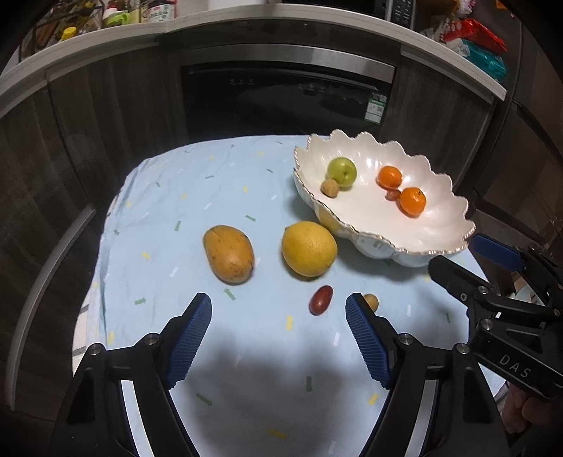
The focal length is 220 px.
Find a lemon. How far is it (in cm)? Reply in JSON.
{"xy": [309, 249], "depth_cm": 20.4}
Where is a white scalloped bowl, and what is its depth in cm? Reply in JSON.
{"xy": [360, 214], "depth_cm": 29.4}
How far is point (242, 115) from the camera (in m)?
0.553
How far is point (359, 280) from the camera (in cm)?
23.3
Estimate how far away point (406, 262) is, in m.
0.200
